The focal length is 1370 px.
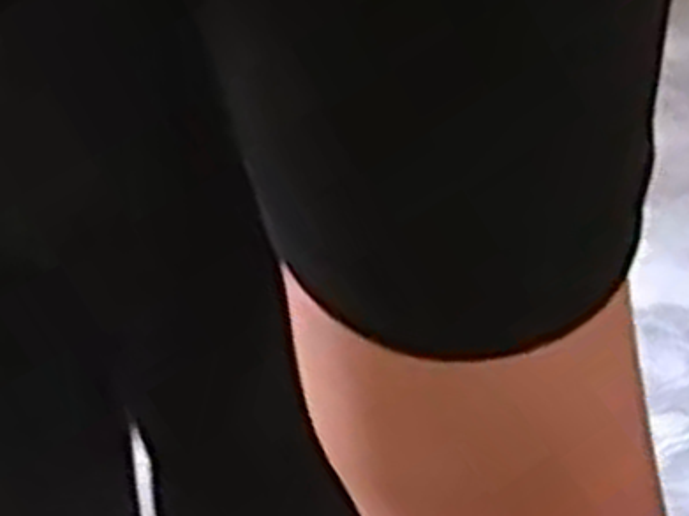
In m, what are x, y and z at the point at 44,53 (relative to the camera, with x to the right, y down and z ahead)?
(-0.078, -0.054, 0.397)

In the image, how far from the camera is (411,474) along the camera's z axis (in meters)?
0.28

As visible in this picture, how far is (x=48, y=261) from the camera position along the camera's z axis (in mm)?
424

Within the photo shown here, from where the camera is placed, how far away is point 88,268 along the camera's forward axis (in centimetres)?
42.0

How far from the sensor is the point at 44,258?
42.5cm

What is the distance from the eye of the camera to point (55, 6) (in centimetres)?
38.9

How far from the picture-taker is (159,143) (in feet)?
1.29

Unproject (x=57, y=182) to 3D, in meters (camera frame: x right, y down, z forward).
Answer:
(-0.078, -0.021, 0.413)

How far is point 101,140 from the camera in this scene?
40.2cm

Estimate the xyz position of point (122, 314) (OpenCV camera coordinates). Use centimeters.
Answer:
(-6.2, 1.7, 42.0)

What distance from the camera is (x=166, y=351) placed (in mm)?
419

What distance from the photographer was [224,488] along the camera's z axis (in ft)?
1.41
